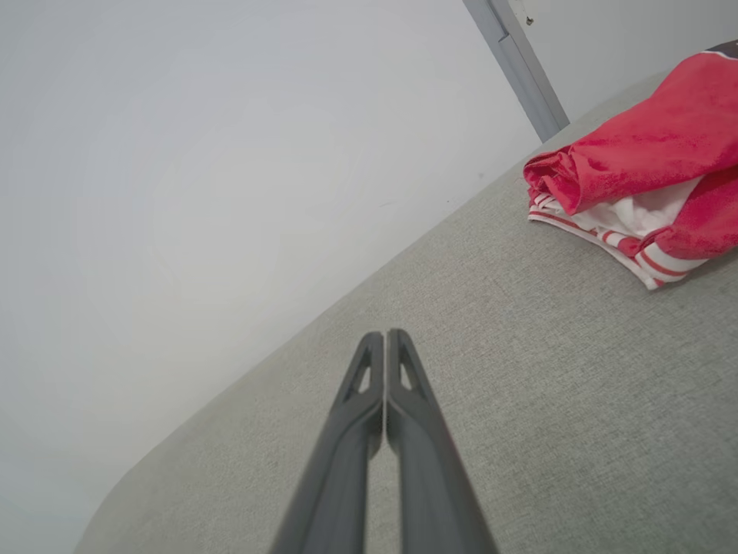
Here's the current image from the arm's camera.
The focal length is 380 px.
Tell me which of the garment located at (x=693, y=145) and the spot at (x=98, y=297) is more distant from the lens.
The spot at (x=98, y=297) is the farther one.
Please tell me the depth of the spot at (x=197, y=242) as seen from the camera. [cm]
63.3 centimeters or so.
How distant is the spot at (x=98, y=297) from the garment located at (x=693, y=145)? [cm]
I'd say 80.8 centimeters.
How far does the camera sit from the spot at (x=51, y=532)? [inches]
I'd estimate 34.7 inches.
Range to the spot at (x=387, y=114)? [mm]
Somewhere near 565 millimeters.
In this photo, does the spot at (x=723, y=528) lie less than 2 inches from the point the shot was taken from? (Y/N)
N.
